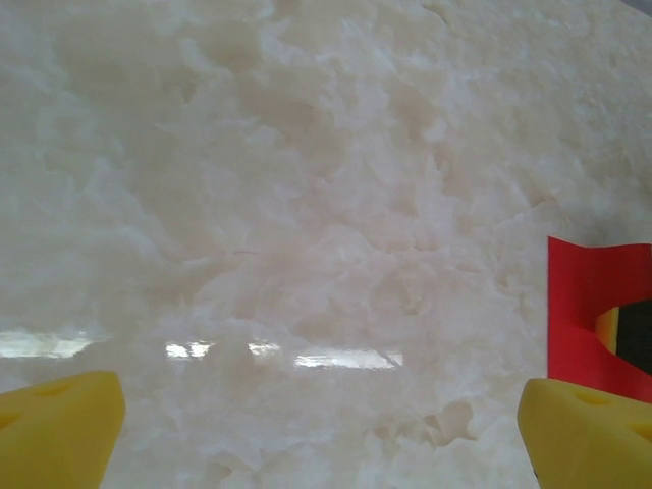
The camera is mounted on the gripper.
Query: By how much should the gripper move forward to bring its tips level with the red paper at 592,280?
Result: ~0.224 meters
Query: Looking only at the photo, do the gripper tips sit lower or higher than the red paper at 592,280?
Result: lower
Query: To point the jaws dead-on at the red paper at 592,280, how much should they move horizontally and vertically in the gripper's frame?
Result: right: 0.230 meters and down: 0.101 meters
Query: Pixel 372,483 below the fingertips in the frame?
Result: yes
